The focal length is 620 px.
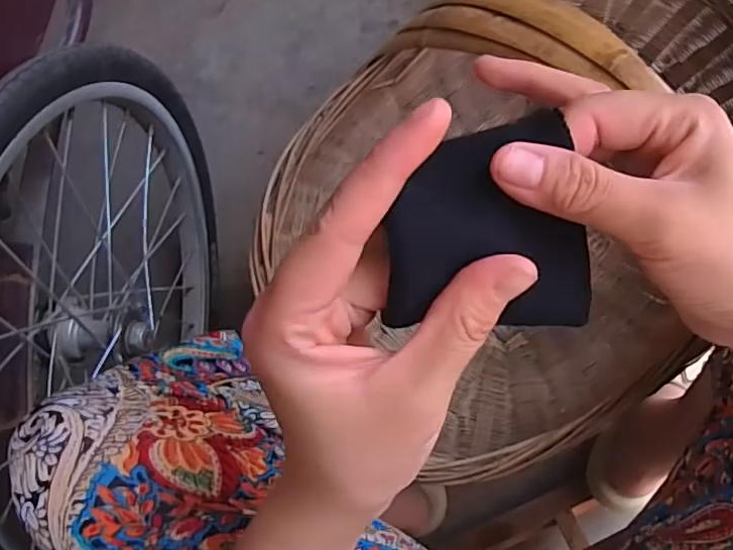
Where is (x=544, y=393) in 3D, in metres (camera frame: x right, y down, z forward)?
(0.171, 0.114, 0.575)

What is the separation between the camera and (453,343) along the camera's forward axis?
0.180 metres

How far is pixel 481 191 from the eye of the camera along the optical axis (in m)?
0.183

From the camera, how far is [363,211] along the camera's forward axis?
0.537 feet

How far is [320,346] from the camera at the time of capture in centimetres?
18.2

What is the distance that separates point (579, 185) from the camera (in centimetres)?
17.5

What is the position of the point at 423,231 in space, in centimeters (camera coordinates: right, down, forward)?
(1.6, -1.2, 17.8)

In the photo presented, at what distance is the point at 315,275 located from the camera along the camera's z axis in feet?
0.558

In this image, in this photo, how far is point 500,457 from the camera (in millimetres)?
449

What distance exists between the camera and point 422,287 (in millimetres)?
182

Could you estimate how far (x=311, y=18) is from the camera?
29.56 inches

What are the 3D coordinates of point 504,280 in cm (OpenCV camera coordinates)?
(4.0, 0.1, 17.7)
